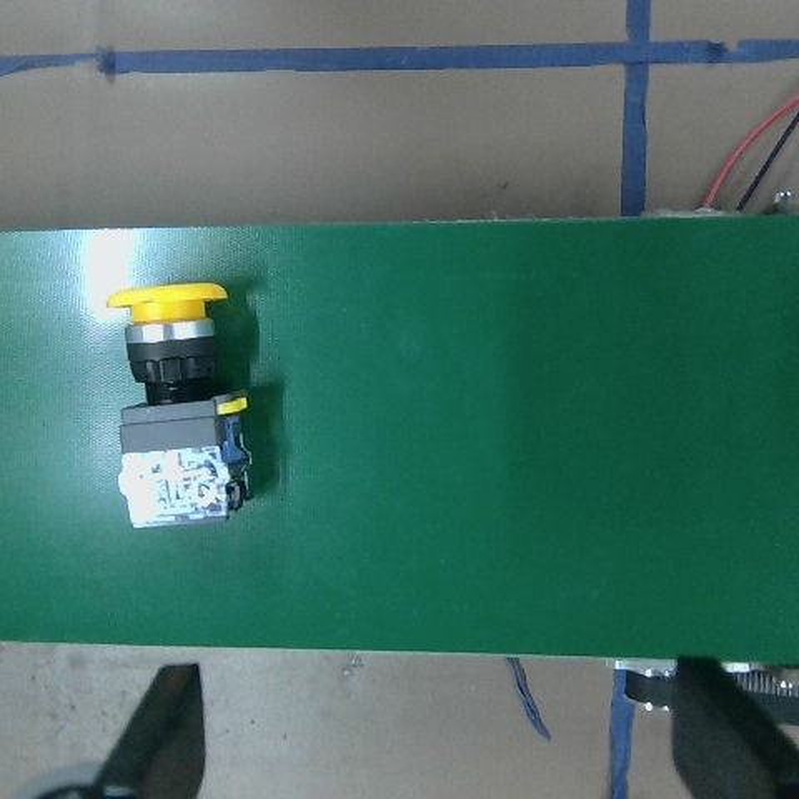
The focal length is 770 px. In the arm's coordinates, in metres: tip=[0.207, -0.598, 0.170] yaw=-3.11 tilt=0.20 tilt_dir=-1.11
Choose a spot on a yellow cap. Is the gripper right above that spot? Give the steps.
Yellow cap: at (182, 300)
Going straight down, the gripper lands at: (439, 586)
Gap right in the image ≈ -0.082 m
Gap up in the image ≈ 0.099 m
Image right, in the arm's axes = (cos(yaw), sin(yaw)) = (cos(-3.11), sin(-3.11)) = (-1.000, -0.032)
Image up, in the arm's axes = (-sin(yaw), cos(yaw)) = (0.032, -1.000)
Move = gap right × image right + gap up × image up = -0.082 × (-1.000, -0.032) + 0.099 × (0.032, -1.000) = (0.085, -0.096) m
New position = tip + move = (0.207, -0.598) + (0.085, -0.096) = (0.292, -0.694) m
Length of the move = √(0.085² + (-0.096)²) = 0.128 m
Lined up (within 0.02 m)? 0.128 ≥ 0.02, so no
